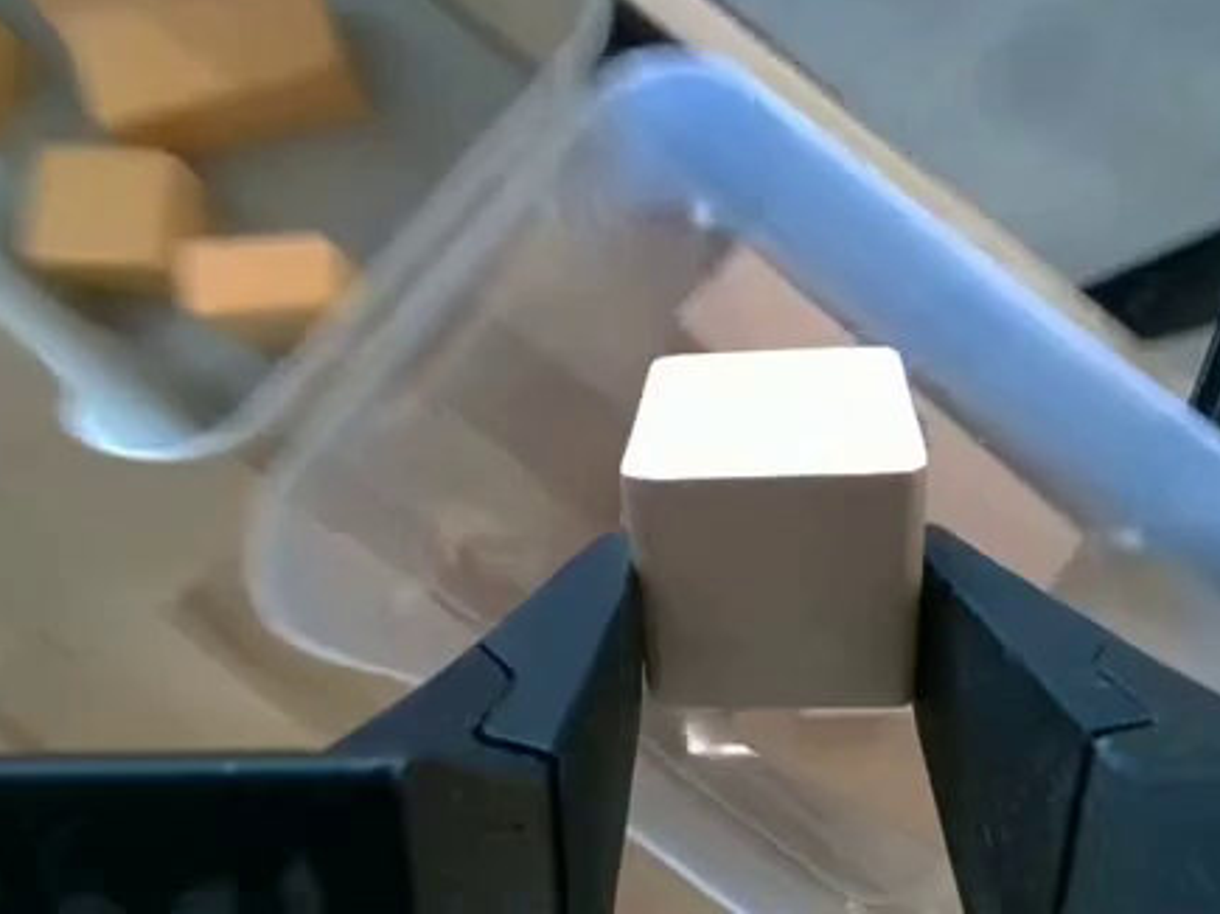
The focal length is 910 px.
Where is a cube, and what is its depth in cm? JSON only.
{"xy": [113, 194], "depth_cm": 21.5}
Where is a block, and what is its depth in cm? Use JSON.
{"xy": [772, 464], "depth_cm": 8.7}
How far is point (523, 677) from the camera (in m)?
0.069
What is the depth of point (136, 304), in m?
0.247
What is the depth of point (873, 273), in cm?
24.6
